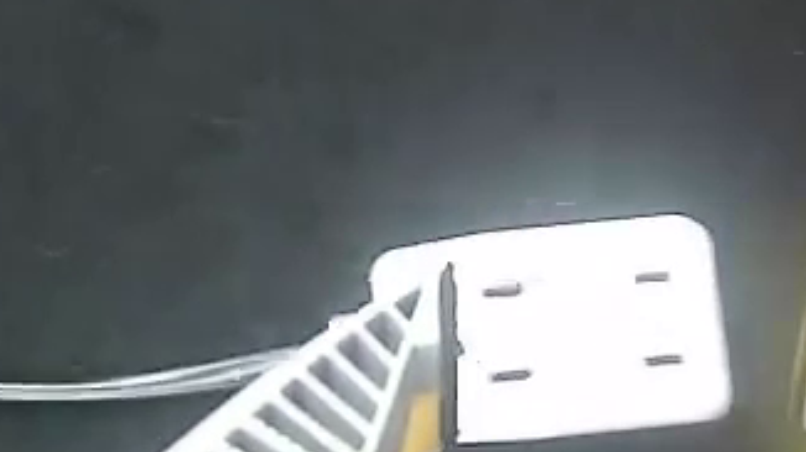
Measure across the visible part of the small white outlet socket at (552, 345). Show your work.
Real size ≈ 3.1 cm
Endpoints: (539, 228), (562, 436)
Apparent size = √((562 - 539)² + (436 - 228)²) = 209 px
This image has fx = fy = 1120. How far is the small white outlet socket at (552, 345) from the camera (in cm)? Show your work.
Depth = focal length × real size / apparent size = 1120 × 3.1 / 209 = 16.6 cm
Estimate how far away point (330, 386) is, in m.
0.105
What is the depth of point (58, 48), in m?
0.188
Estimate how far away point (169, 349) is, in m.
0.177
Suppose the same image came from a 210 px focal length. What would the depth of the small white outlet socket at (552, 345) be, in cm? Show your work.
Depth = focal length × real size / apparent size = 210 × 3.1 / 209 = 3.1 cm
